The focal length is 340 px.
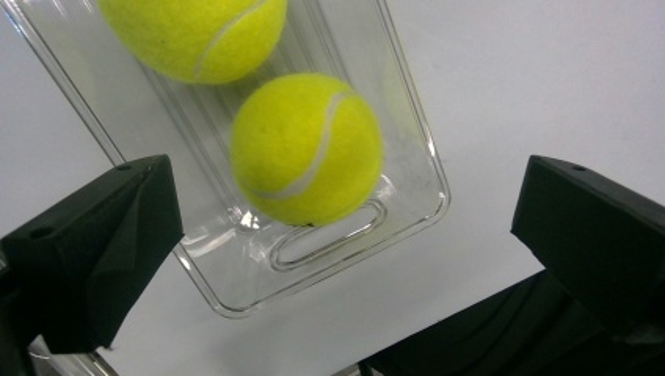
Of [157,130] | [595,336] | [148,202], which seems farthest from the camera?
[595,336]

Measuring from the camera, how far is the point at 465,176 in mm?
216

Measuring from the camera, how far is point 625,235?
0.209 ft

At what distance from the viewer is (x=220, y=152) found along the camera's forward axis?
0.601 feet

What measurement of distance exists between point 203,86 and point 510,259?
22.9 centimetres

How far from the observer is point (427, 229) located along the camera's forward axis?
0.222 m

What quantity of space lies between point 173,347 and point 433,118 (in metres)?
0.212

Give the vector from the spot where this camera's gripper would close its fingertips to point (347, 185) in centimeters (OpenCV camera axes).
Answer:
(0.1, 0.4, 2.4)

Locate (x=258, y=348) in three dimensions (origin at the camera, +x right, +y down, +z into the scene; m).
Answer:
(-0.049, 0.106, 0.223)

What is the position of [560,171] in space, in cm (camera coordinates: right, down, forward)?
(5.3, -0.4, 7.8)

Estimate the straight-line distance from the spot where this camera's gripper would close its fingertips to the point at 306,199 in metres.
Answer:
0.029

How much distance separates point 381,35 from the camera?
0.182 metres

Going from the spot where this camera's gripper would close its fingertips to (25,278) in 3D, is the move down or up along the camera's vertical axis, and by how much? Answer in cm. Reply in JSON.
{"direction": "down", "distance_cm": 1.9}

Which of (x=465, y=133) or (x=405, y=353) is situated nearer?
(x=465, y=133)

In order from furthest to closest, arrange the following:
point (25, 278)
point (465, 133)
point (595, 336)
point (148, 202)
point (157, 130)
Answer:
point (595, 336)
point (465, 133)
point (157, 130)
point (148, 202)
point (25, 278)

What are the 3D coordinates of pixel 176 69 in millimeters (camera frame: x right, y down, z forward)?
(-55, -42, 119)

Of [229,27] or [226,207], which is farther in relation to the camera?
[226,207]

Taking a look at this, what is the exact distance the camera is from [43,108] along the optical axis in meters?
0.162

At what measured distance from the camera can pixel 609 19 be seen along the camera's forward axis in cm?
20.4

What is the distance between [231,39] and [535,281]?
0.330 meters

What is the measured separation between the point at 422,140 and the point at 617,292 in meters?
0.146

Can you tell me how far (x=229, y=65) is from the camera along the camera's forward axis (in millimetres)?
120

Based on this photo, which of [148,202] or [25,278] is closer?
[25,278]

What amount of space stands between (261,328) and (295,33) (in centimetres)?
17.7

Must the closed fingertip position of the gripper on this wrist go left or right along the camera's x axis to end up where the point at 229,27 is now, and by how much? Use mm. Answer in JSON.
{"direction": "left", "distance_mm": 38}

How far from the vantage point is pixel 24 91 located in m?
0.159
